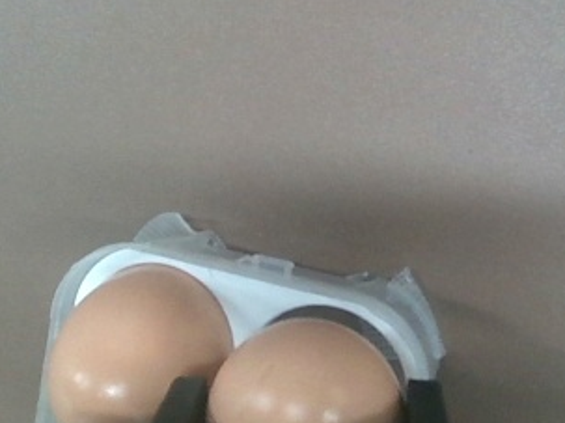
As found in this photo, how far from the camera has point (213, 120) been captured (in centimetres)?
22.0

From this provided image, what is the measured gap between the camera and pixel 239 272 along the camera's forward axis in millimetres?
183

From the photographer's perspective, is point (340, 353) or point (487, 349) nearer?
point (340, 353)

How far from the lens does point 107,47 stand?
0.230 m

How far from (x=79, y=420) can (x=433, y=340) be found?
0.305ft

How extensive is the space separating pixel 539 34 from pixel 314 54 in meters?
0.064

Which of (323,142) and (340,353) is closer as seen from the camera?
(340,353)

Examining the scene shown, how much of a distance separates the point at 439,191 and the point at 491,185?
1.5 cm

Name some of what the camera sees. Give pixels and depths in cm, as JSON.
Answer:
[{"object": "box", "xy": [248, 265], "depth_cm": 19.0}, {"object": "orange-brown egg", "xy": [306, 414], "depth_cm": 13.7}]

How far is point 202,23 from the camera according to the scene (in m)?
0.219

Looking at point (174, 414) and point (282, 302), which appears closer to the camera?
point (174, 414)

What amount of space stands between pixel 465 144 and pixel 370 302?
0.179 ft

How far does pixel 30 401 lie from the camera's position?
0.249m

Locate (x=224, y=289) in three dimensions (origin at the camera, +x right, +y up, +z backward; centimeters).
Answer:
(-1.4, -1.9, -18.0)

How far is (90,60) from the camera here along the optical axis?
0.232 m

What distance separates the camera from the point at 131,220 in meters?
0.232

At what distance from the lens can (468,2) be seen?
0.193 metres

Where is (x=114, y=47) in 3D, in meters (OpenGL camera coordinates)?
(-0.052, 0.052, -0.229)
